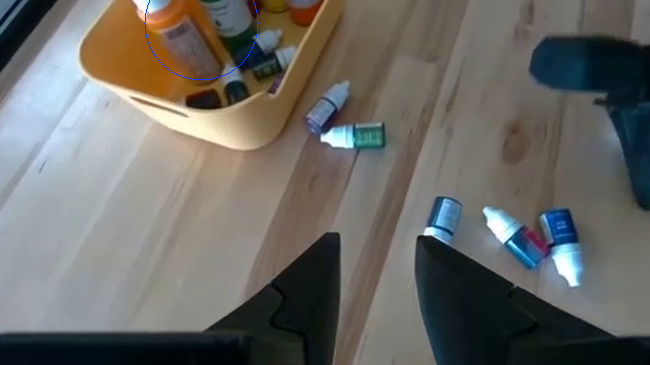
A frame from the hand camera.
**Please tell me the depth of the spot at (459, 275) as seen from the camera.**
0.078 metres

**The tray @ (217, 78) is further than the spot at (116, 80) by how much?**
0.049 metres

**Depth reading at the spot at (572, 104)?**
0.298 metres

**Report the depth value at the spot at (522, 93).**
0.308 metres

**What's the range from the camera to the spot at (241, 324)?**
0.062 metres

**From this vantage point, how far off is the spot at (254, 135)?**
0.293 metres

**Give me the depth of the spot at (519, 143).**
0.292 metres

